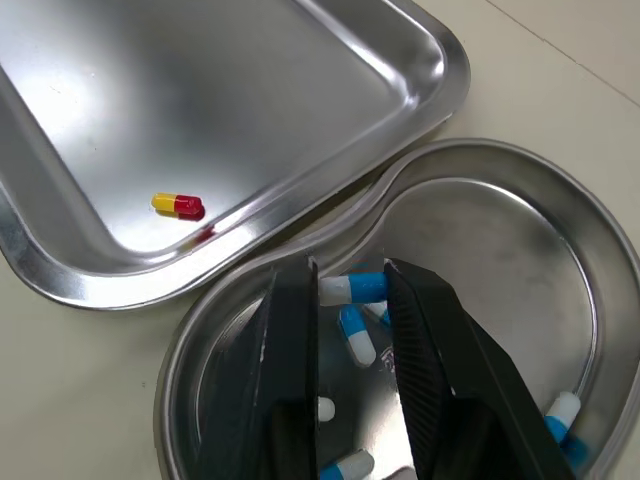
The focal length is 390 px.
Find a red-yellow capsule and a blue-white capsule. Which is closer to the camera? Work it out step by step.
Red-yellow capsule: pixel (165, 202), depth ≈ 16.0 cm
Blue-white capsule: pixel (356, 287), depth ≈ 9.7 cm
Compare the depths: 9.7 < 16.0
Closer: blue-white capsule
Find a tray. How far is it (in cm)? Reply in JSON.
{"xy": [252, 107], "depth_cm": 19.8}
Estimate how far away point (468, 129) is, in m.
0.192
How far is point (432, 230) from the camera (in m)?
0.168
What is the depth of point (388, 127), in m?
0.194
